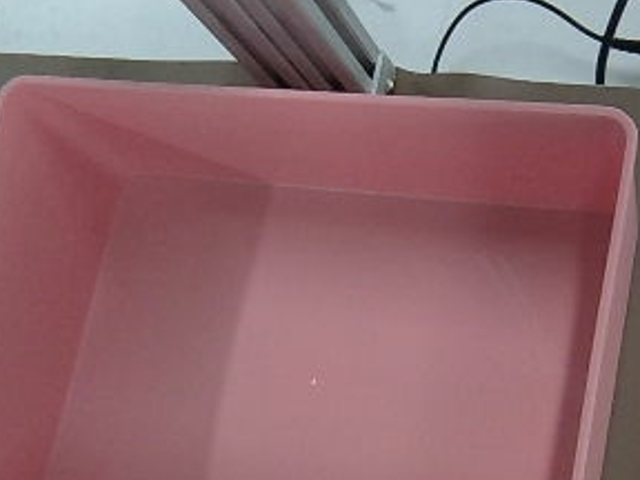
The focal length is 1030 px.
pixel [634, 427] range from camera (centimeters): 47.0
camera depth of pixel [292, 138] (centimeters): 52.4
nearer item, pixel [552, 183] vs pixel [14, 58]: pixel [552, 183]
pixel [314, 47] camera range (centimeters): 51.5
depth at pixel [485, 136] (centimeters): 46.5
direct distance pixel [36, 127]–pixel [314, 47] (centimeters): 15.8
